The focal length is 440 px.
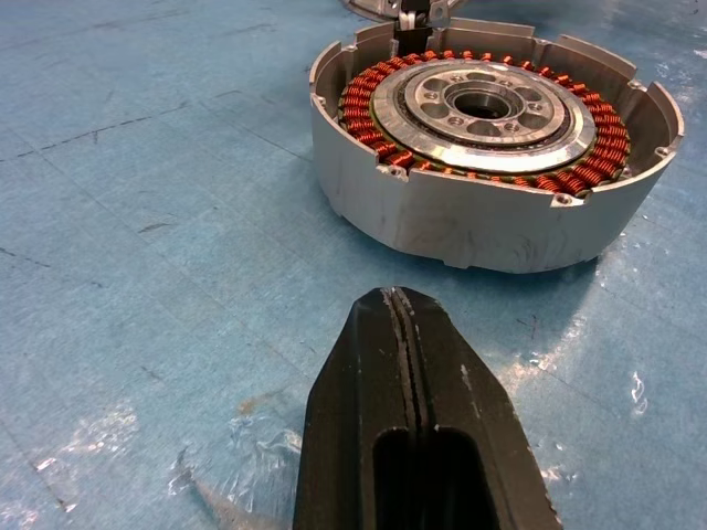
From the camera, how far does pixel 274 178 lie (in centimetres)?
13.8

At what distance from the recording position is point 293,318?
0.104 metres

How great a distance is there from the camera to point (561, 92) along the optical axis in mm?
132

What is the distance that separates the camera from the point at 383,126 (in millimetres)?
117

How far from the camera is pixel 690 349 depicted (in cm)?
10.4

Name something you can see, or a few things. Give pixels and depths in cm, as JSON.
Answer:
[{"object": "grey notched wall", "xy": [487, 228], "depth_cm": 9.6}]

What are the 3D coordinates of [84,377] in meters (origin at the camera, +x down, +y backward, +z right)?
(0.023, -0.092, -0.058)

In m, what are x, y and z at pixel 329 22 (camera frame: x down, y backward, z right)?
(-0.130, -0.223, -0.014)

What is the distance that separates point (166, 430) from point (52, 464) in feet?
0.068

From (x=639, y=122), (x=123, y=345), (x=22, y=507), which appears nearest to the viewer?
(x=22, y=507)

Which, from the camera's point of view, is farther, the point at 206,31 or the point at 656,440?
the point at 206,31

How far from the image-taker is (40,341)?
97 mm

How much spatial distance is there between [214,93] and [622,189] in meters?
0.148

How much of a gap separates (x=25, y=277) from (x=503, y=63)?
159 mm

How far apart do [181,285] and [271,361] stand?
3.2 cm

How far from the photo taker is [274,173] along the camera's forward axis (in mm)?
140

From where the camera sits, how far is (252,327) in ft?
0.335

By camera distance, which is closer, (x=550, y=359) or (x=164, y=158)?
(x=550, y=359)
